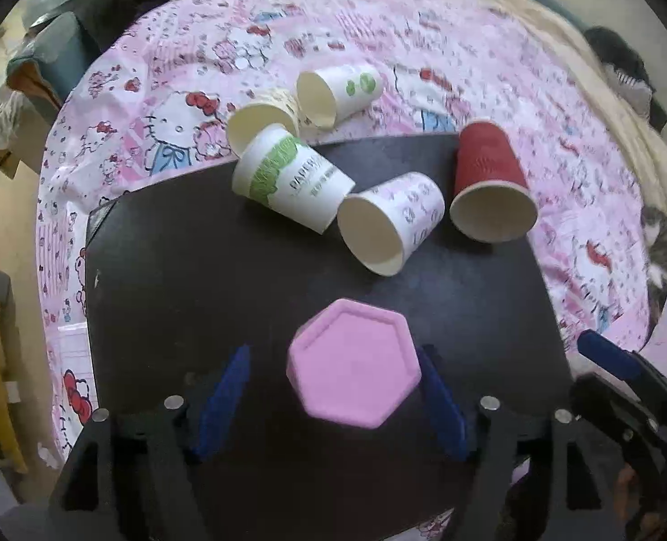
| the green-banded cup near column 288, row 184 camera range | 7.8 in. |
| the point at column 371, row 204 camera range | 7.3 in. |
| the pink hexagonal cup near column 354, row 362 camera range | 3.9 in. |
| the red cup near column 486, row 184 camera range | 7.7 in. |
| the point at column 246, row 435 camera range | 7.6 in. |
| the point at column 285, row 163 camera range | 7.7 in. |
